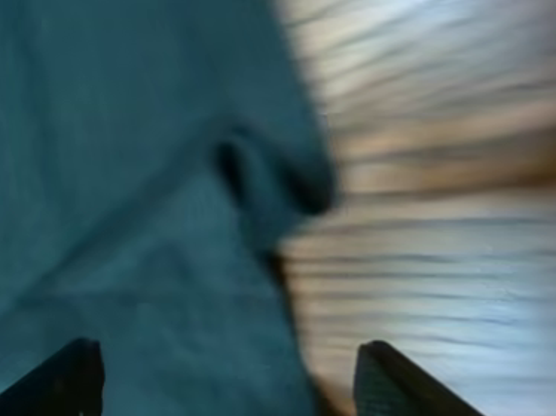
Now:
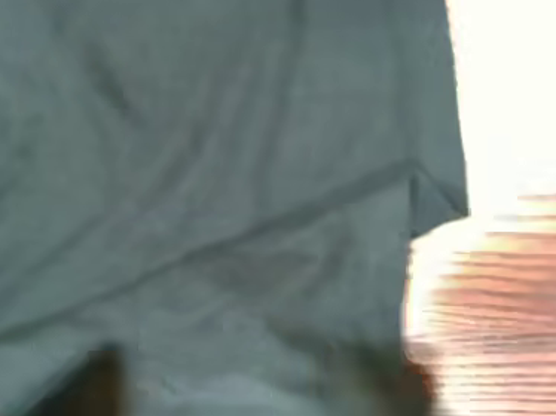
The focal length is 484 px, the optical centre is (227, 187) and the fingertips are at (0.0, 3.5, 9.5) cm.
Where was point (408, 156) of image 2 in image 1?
[216, 111]
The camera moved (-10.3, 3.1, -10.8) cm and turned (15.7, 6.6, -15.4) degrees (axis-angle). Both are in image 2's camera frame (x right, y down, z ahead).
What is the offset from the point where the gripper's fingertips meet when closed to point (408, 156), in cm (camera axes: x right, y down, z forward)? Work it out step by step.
Match in image 1: (216, 111)
Lens distortion: small
With the camera's turn undone = (216, 111) rotated by (-15.7, -6.6, 15.4) degrees = (163, 235)
Shift in x = 163 - 408 = -245 px
Pixels from centre = 163 - 227 = -64 px
Depth = (focal length * move right - pixels from centre * move ahead) / shift = (484 * (-10.3) - (-64) * (-10.8)) / (-245) = (-4985.2 - 691.2) / (-245) = -5676.4 / (-245) = 23.2 cm
Right of the camera = (x - centre x) * depth / focal length = (408 - 227) * 23.2 / 484 = 8.7 cm
Down from the camera = (y - centre y) * depth / focal length = (156 - 187) * 23.2 / 484 = -1.5 cm
From the fingertips = (right, down, depth) - fingertips = (8.7, -1.5, 23.2) - (0.0, 3.5, 9.5) = (8.7, -5.0, 13.7) cm
Between the fingers? no
